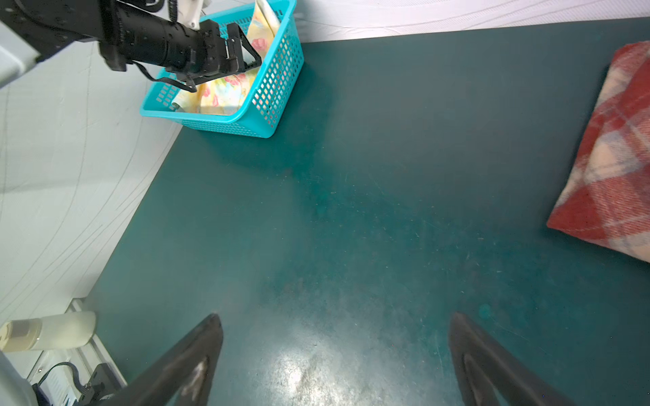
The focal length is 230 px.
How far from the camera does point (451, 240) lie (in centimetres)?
28.0

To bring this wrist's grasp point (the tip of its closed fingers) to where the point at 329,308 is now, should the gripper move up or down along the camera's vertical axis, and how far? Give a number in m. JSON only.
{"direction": "down", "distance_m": 0.090}

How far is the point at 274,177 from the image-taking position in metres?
0.429

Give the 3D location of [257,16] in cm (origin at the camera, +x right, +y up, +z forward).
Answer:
(-14.3, 31.9, 42.9)

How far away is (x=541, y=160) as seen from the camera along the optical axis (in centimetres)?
27.2

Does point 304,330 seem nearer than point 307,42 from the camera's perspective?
Yes

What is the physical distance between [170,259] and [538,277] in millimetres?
590

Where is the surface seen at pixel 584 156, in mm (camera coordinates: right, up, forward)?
(273, 41, 246)

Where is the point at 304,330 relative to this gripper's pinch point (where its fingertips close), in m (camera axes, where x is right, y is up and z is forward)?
(-0.037, -0.120, 0.216)

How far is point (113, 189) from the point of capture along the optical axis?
21.90 inches

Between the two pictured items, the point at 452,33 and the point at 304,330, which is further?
the point at 452,33

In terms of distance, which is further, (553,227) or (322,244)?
(322,244)

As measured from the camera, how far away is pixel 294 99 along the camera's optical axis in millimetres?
484

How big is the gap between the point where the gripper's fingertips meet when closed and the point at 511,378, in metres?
0.059

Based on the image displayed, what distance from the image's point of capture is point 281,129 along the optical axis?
468 mm

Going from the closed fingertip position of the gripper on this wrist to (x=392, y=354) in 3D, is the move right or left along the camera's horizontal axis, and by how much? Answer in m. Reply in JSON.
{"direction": "right", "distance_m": 0.070}

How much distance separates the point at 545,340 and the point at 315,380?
0.250 m

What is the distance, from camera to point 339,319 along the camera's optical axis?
0.976ft

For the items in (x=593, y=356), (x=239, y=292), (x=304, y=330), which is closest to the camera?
(x=593, y=356)

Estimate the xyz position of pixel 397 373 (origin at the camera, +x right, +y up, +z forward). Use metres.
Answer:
(0.073, -0.184, 0.254)

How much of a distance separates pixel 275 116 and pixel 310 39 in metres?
0.220

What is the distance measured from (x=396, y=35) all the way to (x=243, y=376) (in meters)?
0.607

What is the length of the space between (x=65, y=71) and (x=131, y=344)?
0.518 m

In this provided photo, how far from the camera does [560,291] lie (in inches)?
8.94

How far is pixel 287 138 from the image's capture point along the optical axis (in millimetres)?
451

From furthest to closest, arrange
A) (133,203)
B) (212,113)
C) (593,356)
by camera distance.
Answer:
(133,203) → (212,113) → (593,356)

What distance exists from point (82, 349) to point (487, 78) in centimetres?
87.7
